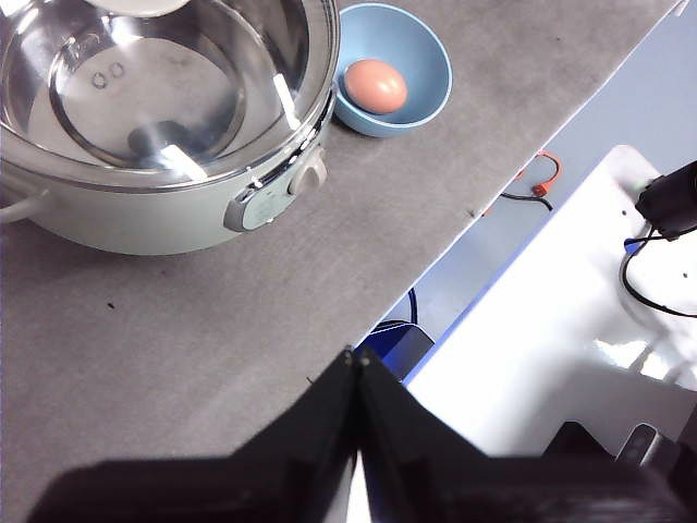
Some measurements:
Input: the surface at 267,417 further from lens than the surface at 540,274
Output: no
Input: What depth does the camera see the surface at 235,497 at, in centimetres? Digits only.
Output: 5.2
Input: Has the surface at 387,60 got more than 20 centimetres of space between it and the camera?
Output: yes
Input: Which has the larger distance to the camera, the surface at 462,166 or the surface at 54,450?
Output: surface at 462,166
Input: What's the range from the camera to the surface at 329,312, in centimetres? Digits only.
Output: 40.7
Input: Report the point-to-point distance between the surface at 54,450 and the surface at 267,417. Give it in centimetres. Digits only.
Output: 14.1
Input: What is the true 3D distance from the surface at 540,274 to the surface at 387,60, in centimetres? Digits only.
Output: 25.3
